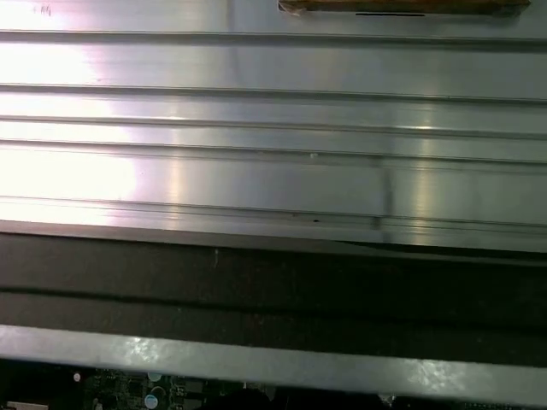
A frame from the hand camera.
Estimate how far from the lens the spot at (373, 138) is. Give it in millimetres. 227
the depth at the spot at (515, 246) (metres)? 0.225
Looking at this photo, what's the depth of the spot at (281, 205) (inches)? 9.2
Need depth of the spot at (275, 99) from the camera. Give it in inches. 9.0
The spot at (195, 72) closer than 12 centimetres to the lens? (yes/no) No.
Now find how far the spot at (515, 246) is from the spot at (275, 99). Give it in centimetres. 18.8
